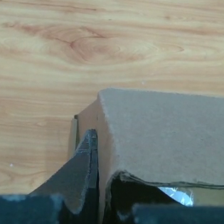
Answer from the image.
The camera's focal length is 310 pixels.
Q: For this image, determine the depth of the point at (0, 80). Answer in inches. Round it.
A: 14
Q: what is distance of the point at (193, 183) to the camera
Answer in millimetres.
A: 94
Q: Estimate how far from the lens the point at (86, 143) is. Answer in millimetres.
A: 127
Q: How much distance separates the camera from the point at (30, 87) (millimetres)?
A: 355
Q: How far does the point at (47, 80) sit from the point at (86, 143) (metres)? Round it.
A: 0.25
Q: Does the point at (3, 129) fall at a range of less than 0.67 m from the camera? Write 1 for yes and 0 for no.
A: 1
